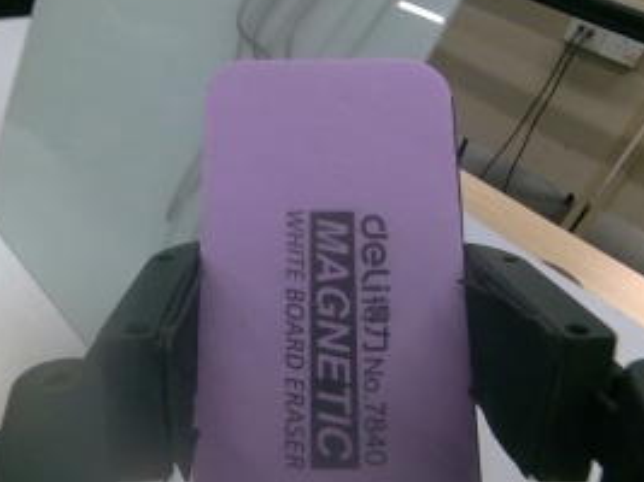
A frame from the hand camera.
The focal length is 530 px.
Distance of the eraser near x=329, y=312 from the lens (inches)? 3.2 in.
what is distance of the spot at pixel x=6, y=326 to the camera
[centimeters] 24.8 cm.
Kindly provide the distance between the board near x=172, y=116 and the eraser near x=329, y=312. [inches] 6.2 in.
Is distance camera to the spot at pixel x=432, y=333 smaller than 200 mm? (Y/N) Y.
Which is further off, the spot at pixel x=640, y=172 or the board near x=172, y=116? The spot at pixel x=640, y=172.
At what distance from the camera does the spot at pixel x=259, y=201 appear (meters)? 0.086 m.
